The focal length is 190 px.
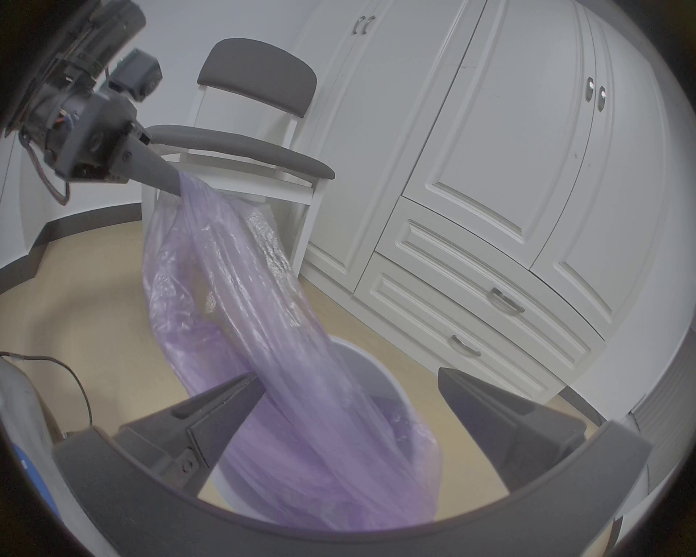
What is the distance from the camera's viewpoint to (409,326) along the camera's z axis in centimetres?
58.6

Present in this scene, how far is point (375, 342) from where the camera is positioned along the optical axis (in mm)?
626

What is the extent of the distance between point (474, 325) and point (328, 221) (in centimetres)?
57.4

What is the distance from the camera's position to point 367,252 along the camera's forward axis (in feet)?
1.954

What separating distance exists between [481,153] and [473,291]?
36.1 cm

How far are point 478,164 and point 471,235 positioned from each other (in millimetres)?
186

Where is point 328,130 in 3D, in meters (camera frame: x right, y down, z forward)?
(-0.068, -0.514, 0.550)

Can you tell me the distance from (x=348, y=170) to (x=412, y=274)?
1.261 feet

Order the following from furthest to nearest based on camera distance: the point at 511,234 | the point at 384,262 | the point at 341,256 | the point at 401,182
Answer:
the point at 341,256, the point at 384,262, the point at 401,182, the point at 511,234

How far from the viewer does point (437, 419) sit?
0.433 meters

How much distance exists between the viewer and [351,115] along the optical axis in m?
0.494

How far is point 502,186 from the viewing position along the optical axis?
1.160ft

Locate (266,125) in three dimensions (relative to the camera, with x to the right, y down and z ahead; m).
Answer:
(-0.374, -0.703, 0.675)

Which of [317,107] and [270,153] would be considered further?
[317,107]

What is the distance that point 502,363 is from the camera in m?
0.441

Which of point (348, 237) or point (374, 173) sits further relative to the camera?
point (348, 237)

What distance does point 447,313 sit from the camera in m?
0.508

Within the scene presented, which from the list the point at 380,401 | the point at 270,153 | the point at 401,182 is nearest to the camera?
the point at 380,401

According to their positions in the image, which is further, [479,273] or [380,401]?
[479,273]

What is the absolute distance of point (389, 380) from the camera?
230mm

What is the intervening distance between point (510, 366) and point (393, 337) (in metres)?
0.397

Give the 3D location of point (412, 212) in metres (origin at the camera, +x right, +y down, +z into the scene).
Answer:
(0.177, -0.181, 0.488)

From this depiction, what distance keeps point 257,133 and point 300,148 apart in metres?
0.339
